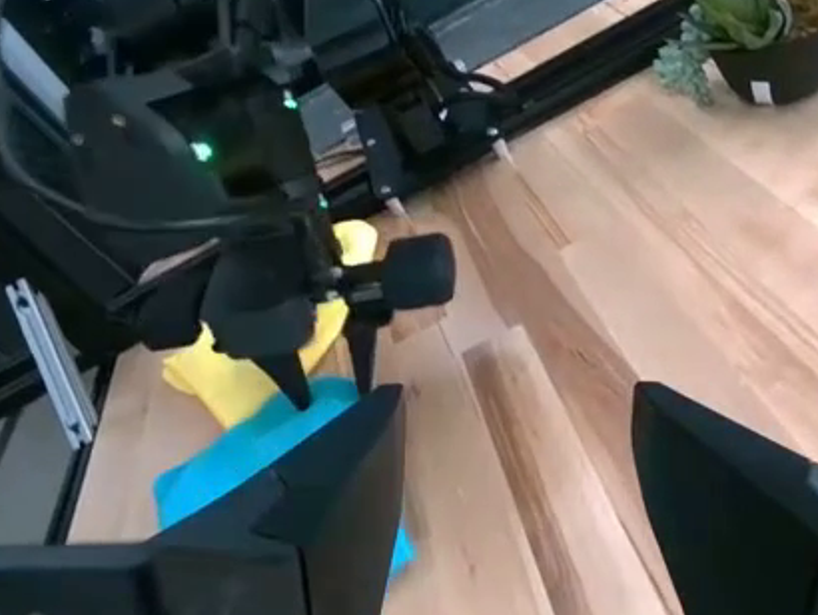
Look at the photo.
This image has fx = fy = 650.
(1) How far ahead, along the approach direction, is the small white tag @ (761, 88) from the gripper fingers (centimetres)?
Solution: 38.3 centimetres
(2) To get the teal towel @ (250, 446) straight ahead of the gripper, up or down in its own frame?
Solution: down
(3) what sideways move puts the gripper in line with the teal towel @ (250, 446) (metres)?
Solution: 0.145 metres to the left
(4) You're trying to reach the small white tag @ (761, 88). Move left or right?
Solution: right
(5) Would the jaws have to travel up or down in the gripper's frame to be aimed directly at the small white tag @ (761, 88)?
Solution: up
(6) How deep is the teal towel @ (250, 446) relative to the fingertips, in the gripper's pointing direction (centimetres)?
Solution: 25.2 centimetres
